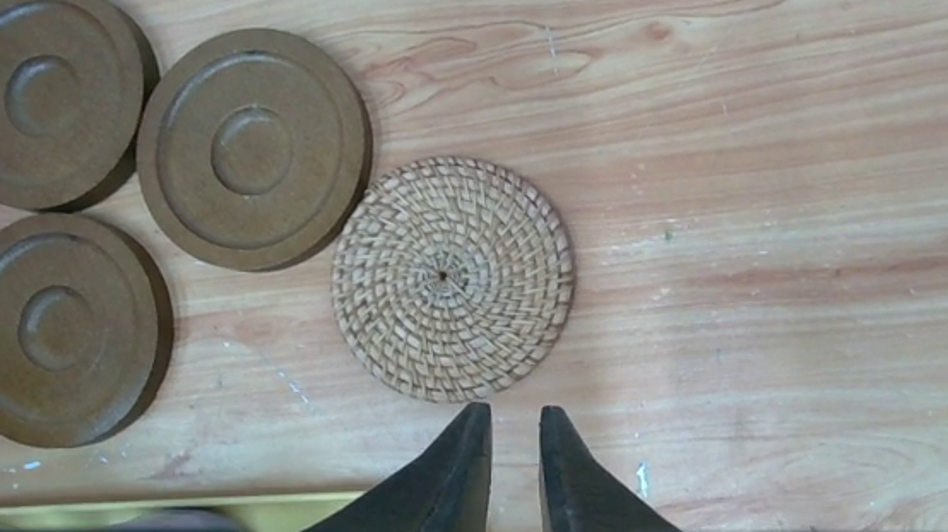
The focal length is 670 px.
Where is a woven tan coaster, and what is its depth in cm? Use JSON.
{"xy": [454, 264], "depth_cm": 29.3}
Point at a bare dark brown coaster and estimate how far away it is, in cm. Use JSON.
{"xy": [86, 305], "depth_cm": 30.9}
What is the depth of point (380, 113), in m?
0.30
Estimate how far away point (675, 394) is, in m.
0.28
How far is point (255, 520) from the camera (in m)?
0.30
